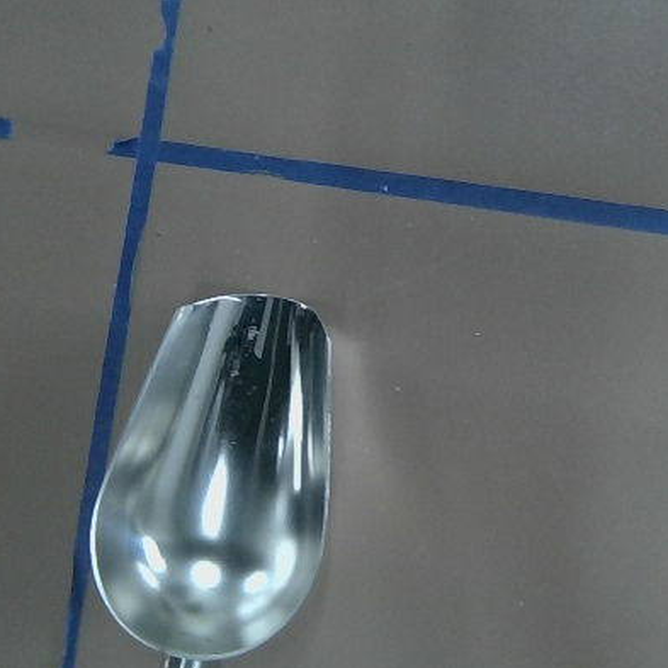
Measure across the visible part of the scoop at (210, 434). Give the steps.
Physical size ≈ 14.8 cm
Opposite edges: (210, 300), (210, 660)
Size in pixels = 660 − 300 = 360 px
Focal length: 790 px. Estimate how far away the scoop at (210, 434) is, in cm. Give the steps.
Depth = focal length × physical size / size in pixels = 790 × 14.8 / 360 = 32.5 cm
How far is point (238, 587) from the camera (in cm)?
32.7
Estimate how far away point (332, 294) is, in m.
0.349
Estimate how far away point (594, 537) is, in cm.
32.8
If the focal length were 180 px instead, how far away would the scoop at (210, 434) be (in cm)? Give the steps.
Depth = focal length × physical size / size in pixels = 180 × 14.8 / 360 = 7.4 cm
